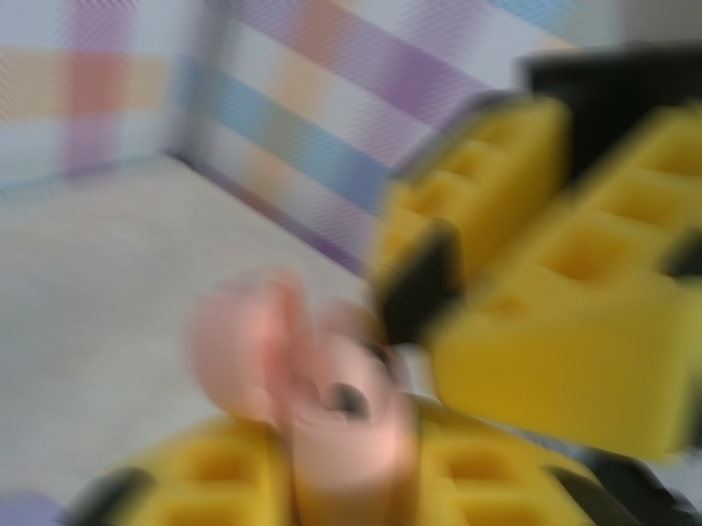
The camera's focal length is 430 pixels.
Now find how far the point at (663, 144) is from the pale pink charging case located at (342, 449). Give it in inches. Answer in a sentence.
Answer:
As the crow flies, the pale pink charging case located at (342, 449) to the point at (663, 144) is 2.8 inches.
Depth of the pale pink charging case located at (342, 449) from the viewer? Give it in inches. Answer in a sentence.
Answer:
Along the camera's viewing axis, the pale pink charging case located at (342, 449) is 2.4 inches out.
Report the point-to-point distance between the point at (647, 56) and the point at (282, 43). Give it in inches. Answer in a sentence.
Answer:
The distance of the point at (647, 56) from the point at (282, 43) is about 27.8 inches.
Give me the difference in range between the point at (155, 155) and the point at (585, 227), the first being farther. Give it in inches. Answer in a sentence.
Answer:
Relative to the camera, the point at (155, 155) is deeper than the point at (585, 227) by 27.9 inches.
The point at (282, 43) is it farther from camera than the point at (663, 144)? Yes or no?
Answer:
Yes.
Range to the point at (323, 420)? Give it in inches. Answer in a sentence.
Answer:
The range from the camera to the point at (323, 420) is 2.4 inches.
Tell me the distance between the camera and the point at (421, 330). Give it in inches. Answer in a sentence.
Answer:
The z-distance from the camera to the point at (421, 330) is 3.5 inches.
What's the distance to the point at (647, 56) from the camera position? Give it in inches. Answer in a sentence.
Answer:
The point at (647, 56) has a depth from the camera of 3.7 inches.
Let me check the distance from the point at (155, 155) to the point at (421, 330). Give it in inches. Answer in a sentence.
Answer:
In the real scene, the point at (155, 155) and the point at (421, 330) are separated by 31.6 inches, point to point.
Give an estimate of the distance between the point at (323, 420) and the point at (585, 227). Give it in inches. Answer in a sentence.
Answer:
From the point at (323, 420) to the point at (585, 227) it is 2.0 inches.
